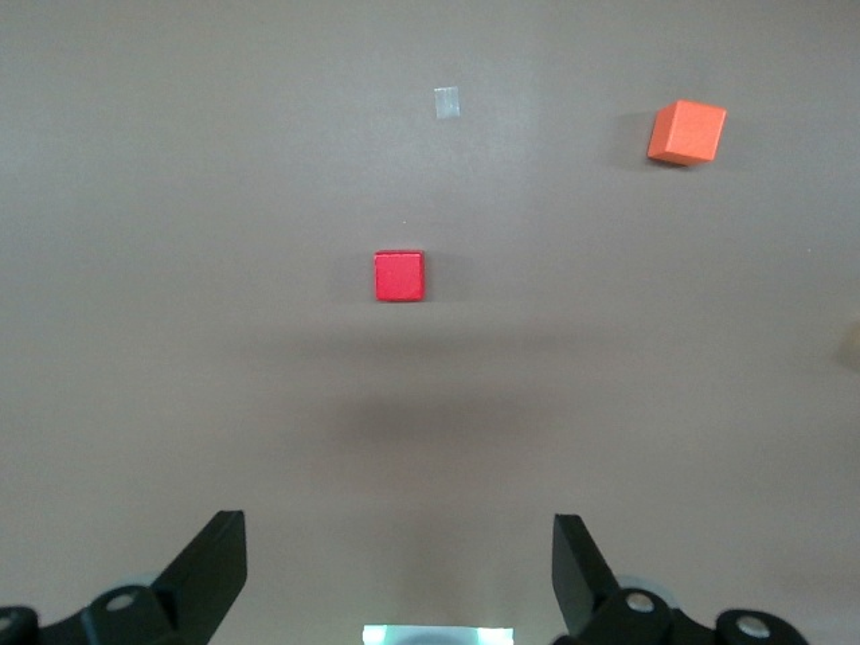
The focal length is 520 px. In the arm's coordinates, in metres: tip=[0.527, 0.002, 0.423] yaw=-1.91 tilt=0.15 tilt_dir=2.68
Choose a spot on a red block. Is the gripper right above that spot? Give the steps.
Red block: pixel (398, 277)
Going straight down, the gripper lands at: (431, 293)
Error right in the image ≈ -0.032 m
Error up in the image ≈ 0.025 m
Image right, in the arm's axes = (cos(yaw), sin(yaw)) = (cos(-1.91), sin(-1.91)) = (-0.333, -0.943)
Image up, in the arm's axes = (-sin(yaw), cos(yaw)) = (0.943, -0.333)
Move = error right × image right + error up × image up = -0.032 × (-0.333, -0.943) + 0.025 × (0.943, -0.333) = (0.034, 0.022) m
Goal = tip + move = (0.527, 0.002) + (0.034, 0.022) = (0.561, 0.024) m
Length of the move = √(0.034² + 0.022²) = 0.040 m
Lined up (within 0.02 m)? 0.040 ≥ 0.02, so no
